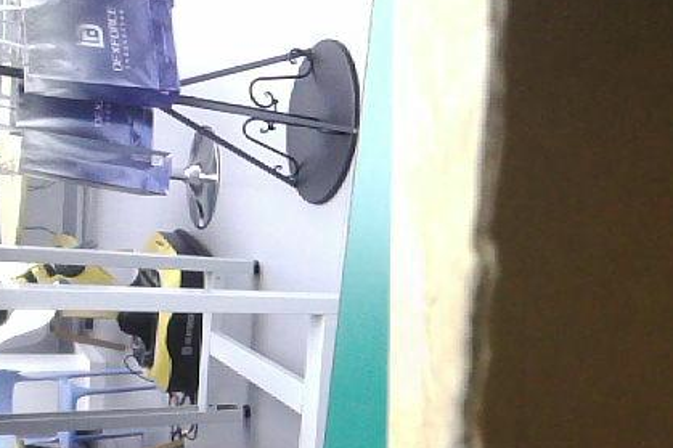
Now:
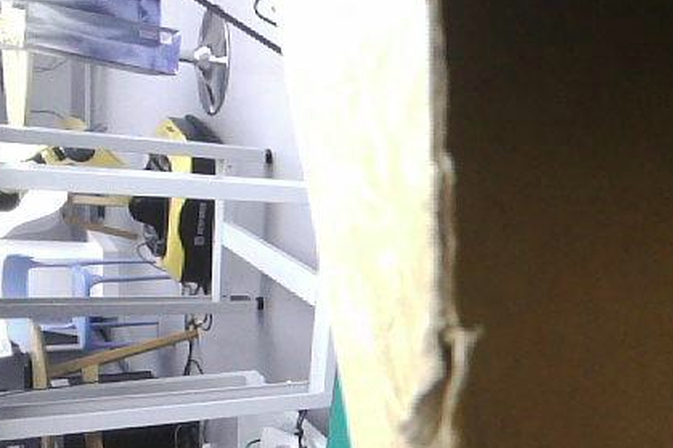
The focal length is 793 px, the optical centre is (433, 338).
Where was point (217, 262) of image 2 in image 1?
[204, 372]
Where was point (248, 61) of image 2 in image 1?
[236, 178]
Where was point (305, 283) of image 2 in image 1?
[292, 390]
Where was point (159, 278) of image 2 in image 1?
[146, 389]
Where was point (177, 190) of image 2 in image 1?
[165, 304]
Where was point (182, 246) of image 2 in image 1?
[169, 356]
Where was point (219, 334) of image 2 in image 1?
[204, 444]
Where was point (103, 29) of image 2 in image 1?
[96, 154]
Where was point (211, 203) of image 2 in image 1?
[199, 315]
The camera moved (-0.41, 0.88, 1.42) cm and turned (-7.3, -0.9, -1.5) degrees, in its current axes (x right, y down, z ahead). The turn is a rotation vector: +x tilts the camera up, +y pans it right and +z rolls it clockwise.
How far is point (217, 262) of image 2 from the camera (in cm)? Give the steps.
Match in image 1: (204, 372)
Lens distortion: small
Corrected for the turn = (204, 372) rotated by (7.3, 0.9, 1.5) degrees = (217, 265)
Disparity in y = 265 - 262 = 3 px, too small to triangulate
Depth: about 314.8 cm
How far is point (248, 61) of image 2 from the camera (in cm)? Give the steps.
Match in image 1: (236, 178)
Lens distortion: small
Corrected for the turn = (236, 178) rotated by (7.3, 0.9, 1.5) degrees = (248, 65)
Disparity in y = 65 - 61 = 4 px, too small to triangulate
Depth: about 314.2 cm
